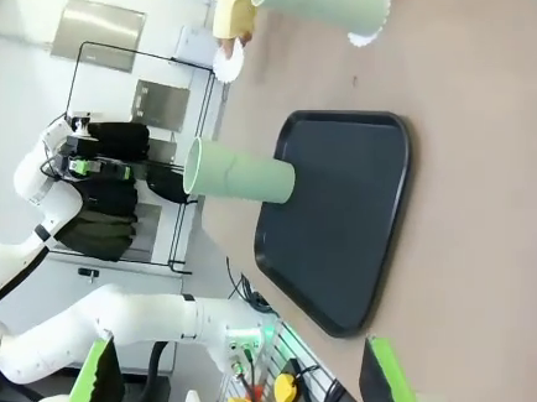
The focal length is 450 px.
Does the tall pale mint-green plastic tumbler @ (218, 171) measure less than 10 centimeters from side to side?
Yep
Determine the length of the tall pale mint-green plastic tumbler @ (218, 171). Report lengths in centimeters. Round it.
It measures roughly 17 centimeters.
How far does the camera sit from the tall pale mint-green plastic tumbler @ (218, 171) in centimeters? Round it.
63 centimeters, roughly.
